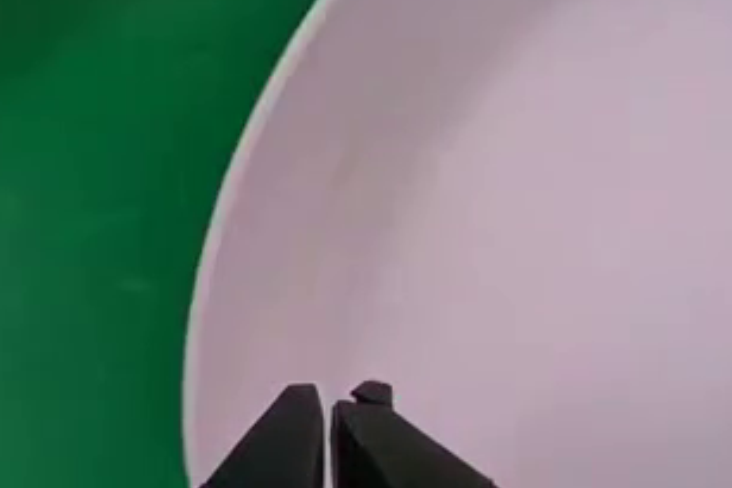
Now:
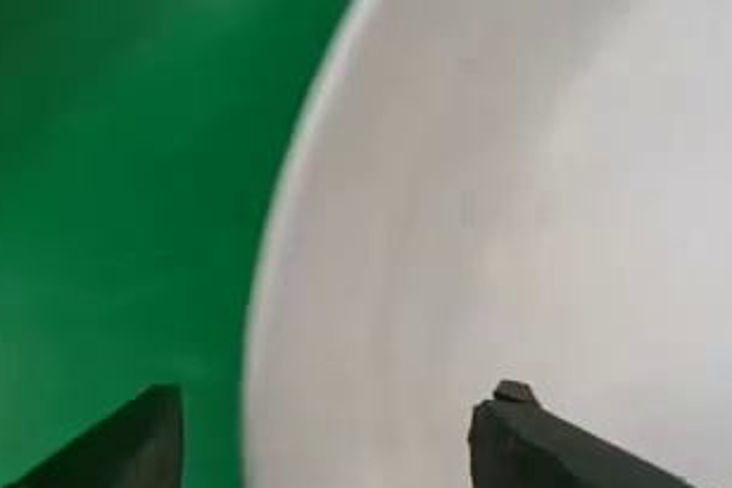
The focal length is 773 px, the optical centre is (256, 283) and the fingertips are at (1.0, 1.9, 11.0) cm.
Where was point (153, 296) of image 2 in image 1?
[117, 224]
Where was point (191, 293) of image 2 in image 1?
[150, 225]
